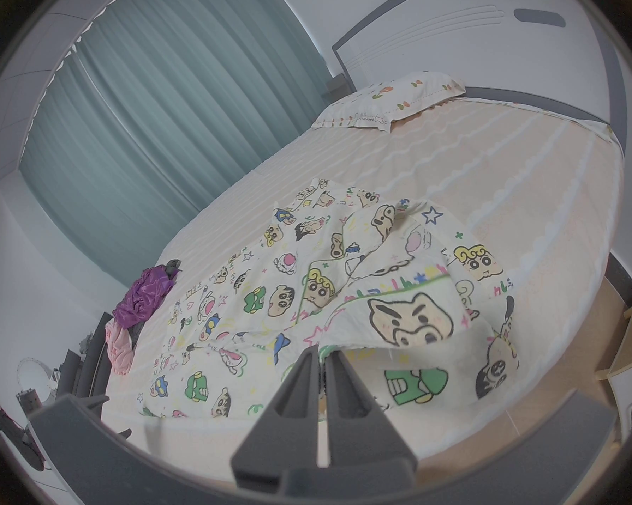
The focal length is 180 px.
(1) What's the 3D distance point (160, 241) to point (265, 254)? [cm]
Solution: 191.8
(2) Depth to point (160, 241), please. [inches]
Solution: 60.2
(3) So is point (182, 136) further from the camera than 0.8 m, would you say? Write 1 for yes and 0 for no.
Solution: 1
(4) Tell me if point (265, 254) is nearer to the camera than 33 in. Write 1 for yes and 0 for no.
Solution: 1
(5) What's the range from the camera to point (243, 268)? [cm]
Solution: 35.6
